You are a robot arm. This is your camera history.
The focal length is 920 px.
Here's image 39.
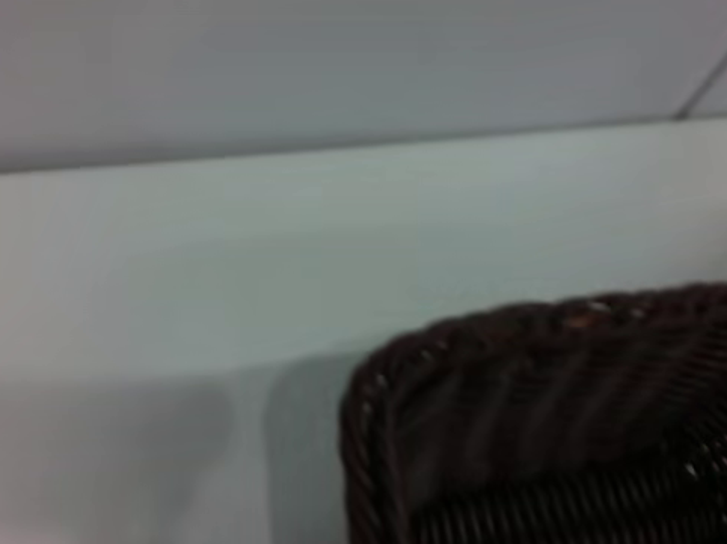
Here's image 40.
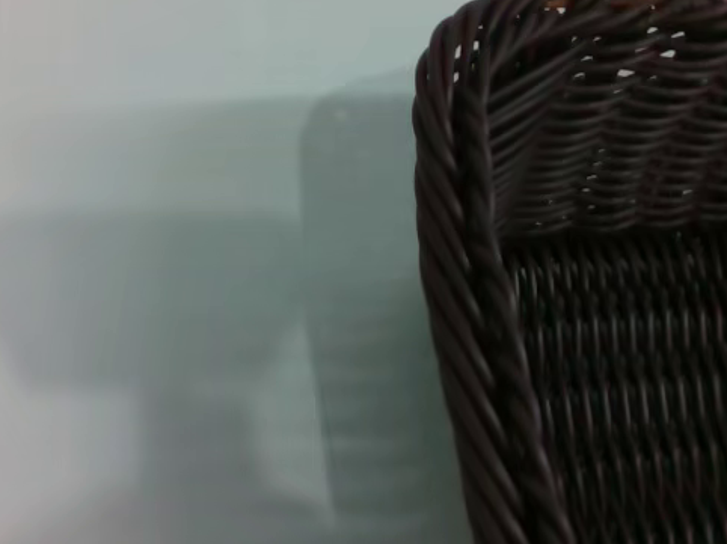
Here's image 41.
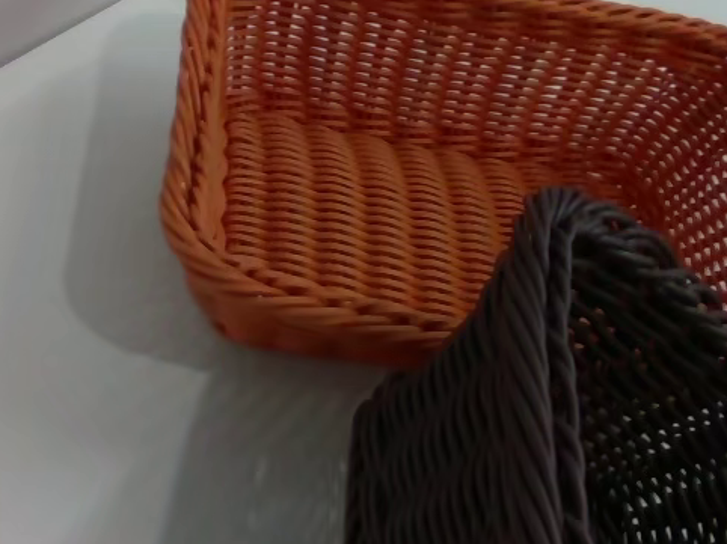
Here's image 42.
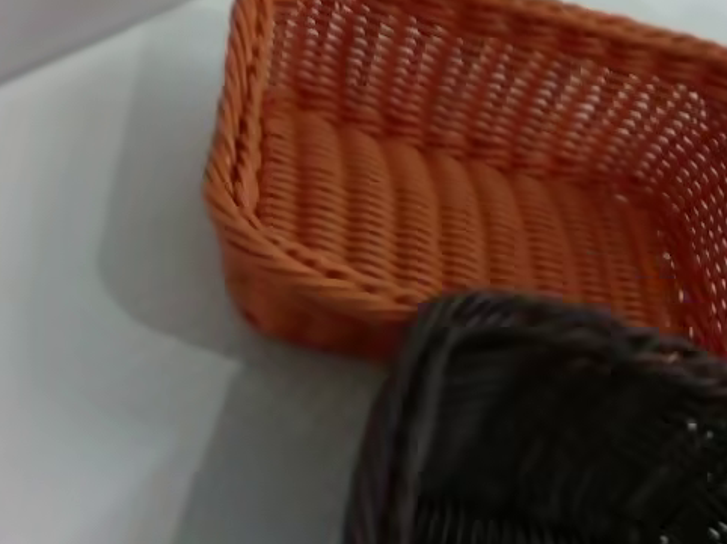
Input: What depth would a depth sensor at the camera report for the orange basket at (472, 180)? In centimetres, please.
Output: 49.5
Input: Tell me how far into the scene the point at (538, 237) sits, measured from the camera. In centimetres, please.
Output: 48.7
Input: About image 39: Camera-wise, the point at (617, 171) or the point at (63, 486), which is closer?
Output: point at (63, 486)
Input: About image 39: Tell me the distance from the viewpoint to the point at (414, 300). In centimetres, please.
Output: 42.2
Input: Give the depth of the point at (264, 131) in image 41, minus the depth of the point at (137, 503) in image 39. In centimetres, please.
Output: 11.2
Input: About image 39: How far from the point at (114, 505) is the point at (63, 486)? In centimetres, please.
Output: 2.0
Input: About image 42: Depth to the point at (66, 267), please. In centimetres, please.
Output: 37.4
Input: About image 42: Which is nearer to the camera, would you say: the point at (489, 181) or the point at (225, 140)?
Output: point at (225, 140)
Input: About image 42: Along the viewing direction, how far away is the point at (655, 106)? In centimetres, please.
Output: 50.4
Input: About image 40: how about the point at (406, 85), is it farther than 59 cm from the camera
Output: No.
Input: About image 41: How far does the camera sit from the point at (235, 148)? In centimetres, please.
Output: 43.9
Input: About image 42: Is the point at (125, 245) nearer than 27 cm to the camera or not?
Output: No.
